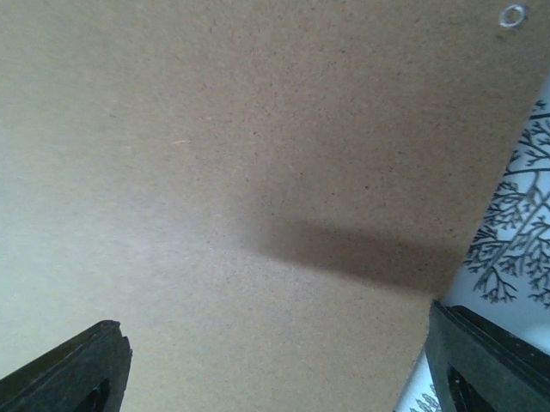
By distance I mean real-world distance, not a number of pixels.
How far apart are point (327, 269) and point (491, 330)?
4.2cm

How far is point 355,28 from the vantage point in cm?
8.7

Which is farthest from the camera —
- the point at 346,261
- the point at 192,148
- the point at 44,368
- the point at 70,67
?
the point at 70,67

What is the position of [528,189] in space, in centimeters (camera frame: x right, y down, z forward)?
(5.5, -0.4, 8.0)

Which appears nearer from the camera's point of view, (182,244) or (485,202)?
(485,202)

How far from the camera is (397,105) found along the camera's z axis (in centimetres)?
8.5

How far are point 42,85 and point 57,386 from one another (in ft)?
0.433

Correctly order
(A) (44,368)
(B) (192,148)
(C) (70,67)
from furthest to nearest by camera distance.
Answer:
(C) (70,67)
(B) (192,148)
(A) (44,368)

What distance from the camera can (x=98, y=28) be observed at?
13.2 centimetres

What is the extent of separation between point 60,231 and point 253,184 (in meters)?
0.107

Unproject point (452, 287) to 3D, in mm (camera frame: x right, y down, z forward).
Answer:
(43, 20, 89)

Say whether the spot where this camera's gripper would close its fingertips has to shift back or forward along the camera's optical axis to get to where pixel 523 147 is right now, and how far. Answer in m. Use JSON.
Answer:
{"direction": "back", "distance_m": 0.017}

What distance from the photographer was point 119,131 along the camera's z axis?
138 millimetres

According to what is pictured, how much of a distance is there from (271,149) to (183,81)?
0.039 m

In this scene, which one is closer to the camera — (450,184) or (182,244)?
(450,184)

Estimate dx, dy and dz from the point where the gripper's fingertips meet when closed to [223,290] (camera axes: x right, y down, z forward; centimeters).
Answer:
(-2.0, -0.5, 3.4)

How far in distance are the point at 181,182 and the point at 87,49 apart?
6.3 centimetres

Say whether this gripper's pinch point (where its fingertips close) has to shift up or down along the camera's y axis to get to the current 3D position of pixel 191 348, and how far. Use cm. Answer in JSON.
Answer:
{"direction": "down", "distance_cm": 2.2}

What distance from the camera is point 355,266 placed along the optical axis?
100 mm

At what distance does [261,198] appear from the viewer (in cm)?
11.2

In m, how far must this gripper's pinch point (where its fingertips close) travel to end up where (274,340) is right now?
0.029

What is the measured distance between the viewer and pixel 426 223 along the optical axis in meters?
0.088

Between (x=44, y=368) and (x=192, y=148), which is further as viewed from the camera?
(x=192, y=148)

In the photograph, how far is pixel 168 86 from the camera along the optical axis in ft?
0.400

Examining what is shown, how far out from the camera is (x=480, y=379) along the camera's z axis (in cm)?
7.7

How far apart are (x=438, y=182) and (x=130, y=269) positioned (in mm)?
122

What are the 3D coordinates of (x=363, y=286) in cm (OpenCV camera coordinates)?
(2.4, 2.2, 10.0)
